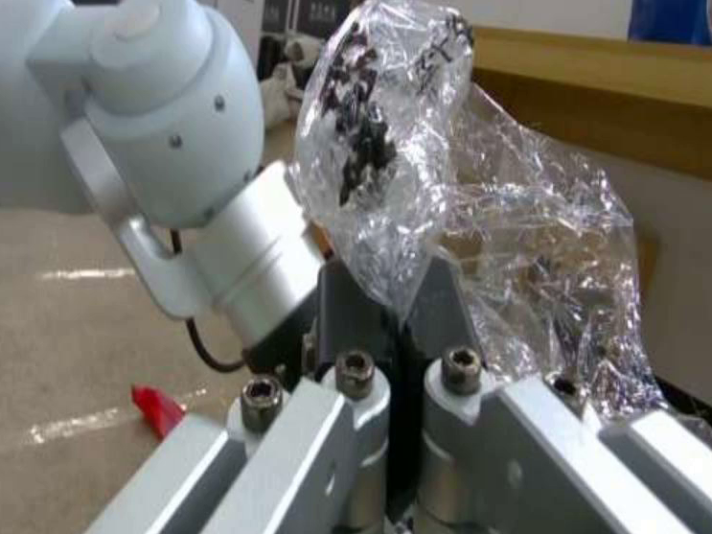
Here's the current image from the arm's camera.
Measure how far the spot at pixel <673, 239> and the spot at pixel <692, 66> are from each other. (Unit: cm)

I get 59 cm.

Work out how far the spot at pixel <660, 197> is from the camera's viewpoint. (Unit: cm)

Around 164 cm.

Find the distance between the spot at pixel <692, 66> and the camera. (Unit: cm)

Close to 117 cm.

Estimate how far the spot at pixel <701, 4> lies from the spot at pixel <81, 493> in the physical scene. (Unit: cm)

Best guess: 161 cm.

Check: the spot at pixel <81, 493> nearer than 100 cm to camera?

Yes

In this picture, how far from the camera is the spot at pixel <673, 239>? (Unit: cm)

Looks like 162 cm.

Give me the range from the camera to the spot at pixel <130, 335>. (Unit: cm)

Close to 119 cm.

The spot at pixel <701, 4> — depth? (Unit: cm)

Roughly 122 cm from the viewpoint.

